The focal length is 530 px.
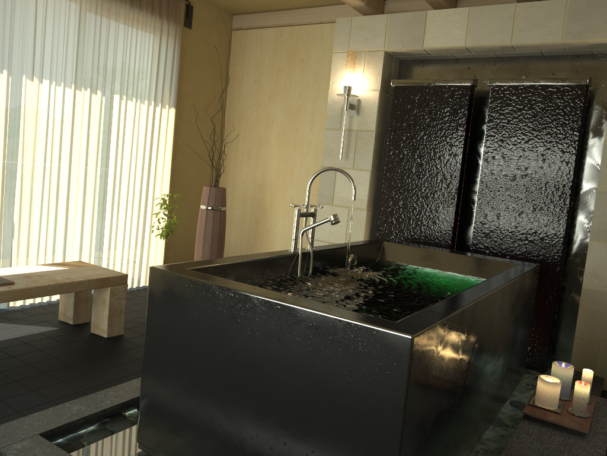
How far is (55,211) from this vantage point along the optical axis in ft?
12.8

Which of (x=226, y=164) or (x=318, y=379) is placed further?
(x=226, y=164)

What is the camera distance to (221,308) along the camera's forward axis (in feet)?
5.96

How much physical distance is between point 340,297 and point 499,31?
2.37 metres

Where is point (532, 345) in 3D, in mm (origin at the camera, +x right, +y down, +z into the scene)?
(1532, 839, 3525)

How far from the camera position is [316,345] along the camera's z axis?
1611mm

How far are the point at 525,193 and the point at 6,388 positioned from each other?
3234 mm

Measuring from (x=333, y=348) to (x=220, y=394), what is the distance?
0.50 m

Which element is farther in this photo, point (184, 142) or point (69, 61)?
point (184, 142)

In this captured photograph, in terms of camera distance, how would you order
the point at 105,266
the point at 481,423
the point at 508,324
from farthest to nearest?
the point at 105,266, the point at 508,324, the point at 481,423

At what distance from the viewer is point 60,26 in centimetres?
374

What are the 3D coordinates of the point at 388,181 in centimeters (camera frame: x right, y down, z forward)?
(66, -30, 406)

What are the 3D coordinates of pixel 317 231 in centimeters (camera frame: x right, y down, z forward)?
(12, 10, 440)

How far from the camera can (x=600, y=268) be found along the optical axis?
3.28 m

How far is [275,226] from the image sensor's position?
5028 millimetres

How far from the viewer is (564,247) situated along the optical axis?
3446 mm

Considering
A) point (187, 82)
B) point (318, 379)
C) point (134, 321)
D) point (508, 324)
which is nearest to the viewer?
point (318, 379)

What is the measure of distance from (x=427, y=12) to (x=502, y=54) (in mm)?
626

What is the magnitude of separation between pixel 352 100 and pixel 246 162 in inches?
57.0

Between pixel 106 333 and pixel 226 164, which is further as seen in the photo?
pixel 226 164

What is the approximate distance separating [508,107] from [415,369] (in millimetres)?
2627

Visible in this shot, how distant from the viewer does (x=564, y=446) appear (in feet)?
6.79

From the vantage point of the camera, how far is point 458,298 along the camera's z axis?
6.54ft
